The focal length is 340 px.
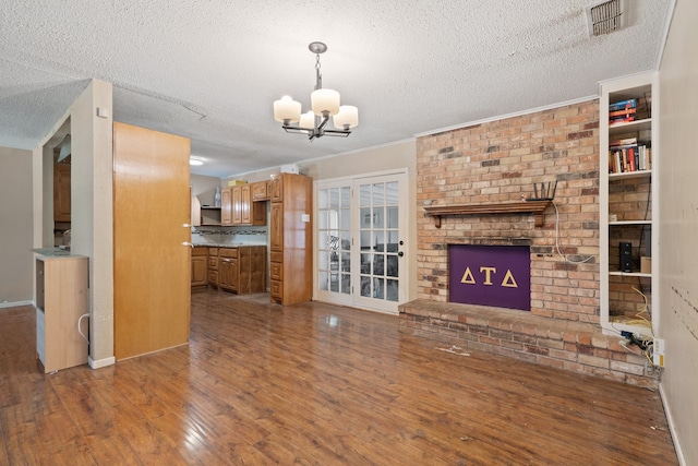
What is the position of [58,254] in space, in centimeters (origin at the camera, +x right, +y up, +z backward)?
(-271, -20, -316)

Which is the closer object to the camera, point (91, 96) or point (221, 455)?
point (221, 455)

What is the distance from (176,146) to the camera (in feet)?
11.0

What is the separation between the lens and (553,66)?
2.59 meters

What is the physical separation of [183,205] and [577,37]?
11.6 ft

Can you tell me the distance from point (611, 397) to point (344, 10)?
3.10 meters

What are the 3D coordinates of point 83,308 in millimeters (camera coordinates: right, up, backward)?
(-2291, -649, -2918)

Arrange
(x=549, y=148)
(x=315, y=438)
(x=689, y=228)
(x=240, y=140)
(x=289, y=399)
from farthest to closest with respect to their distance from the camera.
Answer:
(x=240, y=140), (x=549, y=148), (x=289, y=399), (x=315, y=438), (x=689, y=228)

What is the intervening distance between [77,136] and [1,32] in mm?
1099

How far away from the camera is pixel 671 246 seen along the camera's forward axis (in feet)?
6.55

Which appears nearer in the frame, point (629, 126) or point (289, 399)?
point (289, 399)

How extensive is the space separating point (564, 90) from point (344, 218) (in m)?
3.27

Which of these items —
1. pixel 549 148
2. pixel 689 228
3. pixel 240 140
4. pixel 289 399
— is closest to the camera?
pixel 689 228

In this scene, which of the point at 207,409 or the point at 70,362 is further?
the point at 70,362

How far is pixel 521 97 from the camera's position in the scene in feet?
10.4

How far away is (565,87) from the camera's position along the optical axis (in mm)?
2955

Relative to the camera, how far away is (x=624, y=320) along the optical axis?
2.83m

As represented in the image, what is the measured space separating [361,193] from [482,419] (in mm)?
3575

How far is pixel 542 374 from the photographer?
109 inches

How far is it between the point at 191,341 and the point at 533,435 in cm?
317

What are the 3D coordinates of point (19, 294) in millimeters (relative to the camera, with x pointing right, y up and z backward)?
(-5006, -927, -5133)

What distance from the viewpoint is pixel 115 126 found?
296 centimetres

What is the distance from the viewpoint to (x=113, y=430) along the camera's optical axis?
197 cm
